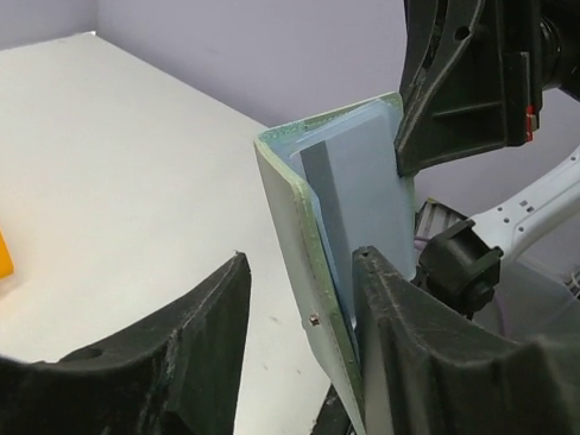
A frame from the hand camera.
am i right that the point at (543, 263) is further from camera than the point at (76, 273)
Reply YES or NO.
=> YES.
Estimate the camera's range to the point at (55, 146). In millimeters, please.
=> About 637 mm.
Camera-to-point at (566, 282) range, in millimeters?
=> About 786 mm.
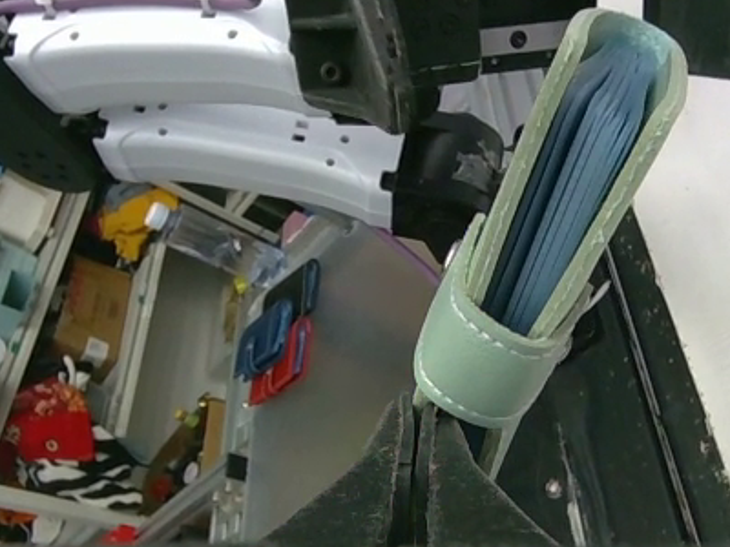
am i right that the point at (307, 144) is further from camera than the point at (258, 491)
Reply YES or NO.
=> NO.
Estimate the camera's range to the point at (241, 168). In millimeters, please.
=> About 481 mm.
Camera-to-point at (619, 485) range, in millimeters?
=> About 405 mm.
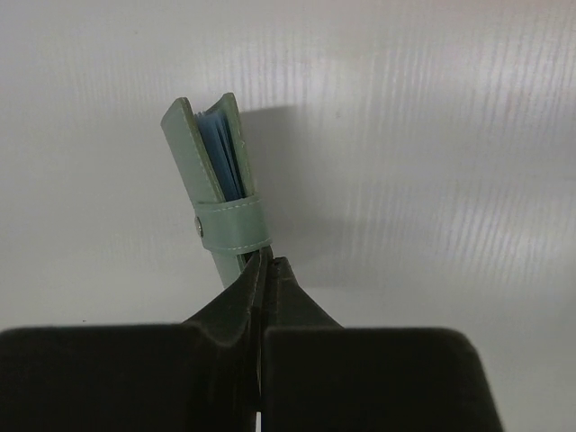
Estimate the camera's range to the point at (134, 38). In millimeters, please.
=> About 193 mm.
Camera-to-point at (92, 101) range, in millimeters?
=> About 209 mm.
